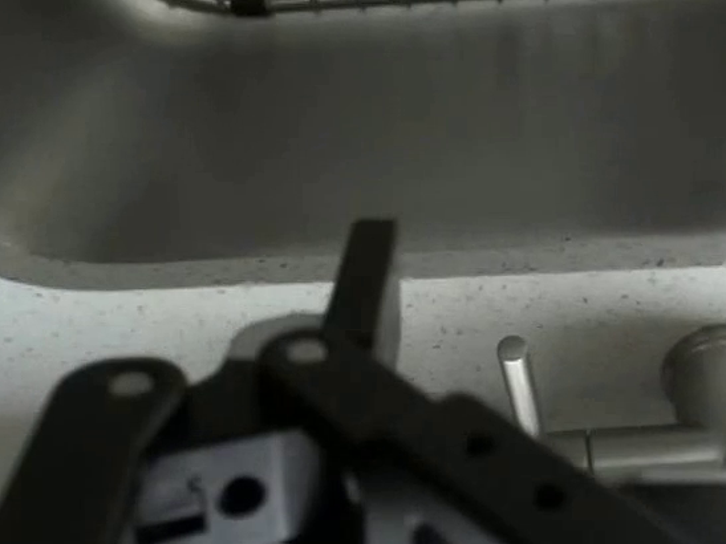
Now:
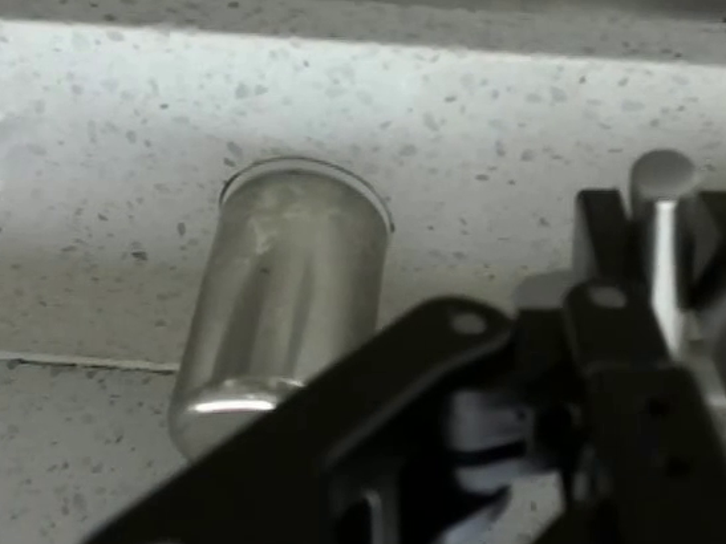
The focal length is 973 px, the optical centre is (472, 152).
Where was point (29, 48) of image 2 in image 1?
[175, 302]
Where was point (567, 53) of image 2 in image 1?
[469, 274]
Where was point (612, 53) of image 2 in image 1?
[495, 272]
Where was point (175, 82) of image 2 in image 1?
[255, 312]
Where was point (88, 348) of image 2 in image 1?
hidden
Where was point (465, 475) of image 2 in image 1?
on the gripper
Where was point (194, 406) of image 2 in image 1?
hidden
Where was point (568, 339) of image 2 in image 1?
on the gripper
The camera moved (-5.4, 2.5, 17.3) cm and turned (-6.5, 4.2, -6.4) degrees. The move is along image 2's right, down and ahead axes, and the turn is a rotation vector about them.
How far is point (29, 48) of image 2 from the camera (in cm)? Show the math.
Same point in image 1: (175, 302)
Lens distortion: small
With the camera's turn undone = (175, 302) rotated by (6.5, -4.2, 6.4) degrees = (89, 155)
Disparity in y = 155 − 48 = 107 px
Pixels from centre = 155 − 152 = 3 px
Depth = (focal length × move down − pixels from centre × move ahead) / disparity = (973 × 2.5 − 3 × 17.3) / 107 = (2432.5 − 51.9) / 107 = 2380.6 / 107 = 22.2 cm
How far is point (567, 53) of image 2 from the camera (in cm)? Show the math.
Same point in image 1: (469, 274)
Lens distortion: small
With the camera's turn undone = (469, 274) rotated by (6.5, -4.2, 6.4) degrees = (391, 158)
Disparity in x = 391 − 567 = -176 px
Pixels from centre = 391 − 472 = -81 px
Depth = (focal length × move right − pixels from centre × move ahead) / disparity = (973 × (-5.4) − (-81) × 17.3) / (-176) = (-5254.2 − (-1401.3)) / (-176) = -3852.9 / (-176) = 21.9 cm
